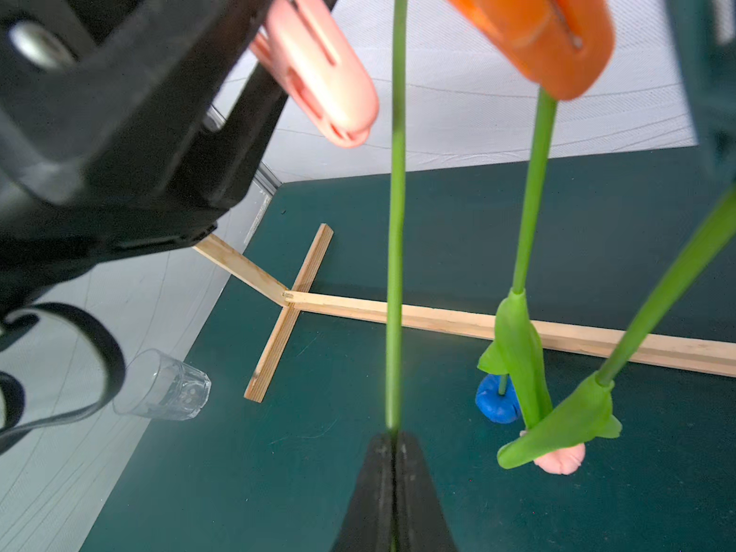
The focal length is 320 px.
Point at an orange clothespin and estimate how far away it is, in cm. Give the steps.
Position in the image: (306, 53)
Edges: (291, 95), (349, 44)
Size in pixels = √((349 − 291)² + (95 − 44)²) = 77 px
Real size ≈ 1.9 cm
Depth = focal length × real size / size in pixels = 320 × 1.9 / 77 = 7.9 cm
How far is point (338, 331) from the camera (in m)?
0.447
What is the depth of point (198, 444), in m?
0.450
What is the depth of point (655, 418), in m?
0.265
